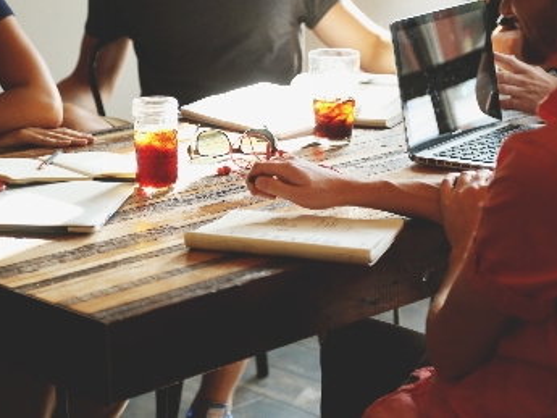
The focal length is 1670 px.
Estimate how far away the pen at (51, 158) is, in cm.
244.6
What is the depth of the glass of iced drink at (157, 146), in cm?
233.8
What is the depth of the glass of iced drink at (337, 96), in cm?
262.2
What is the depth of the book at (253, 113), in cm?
275.1
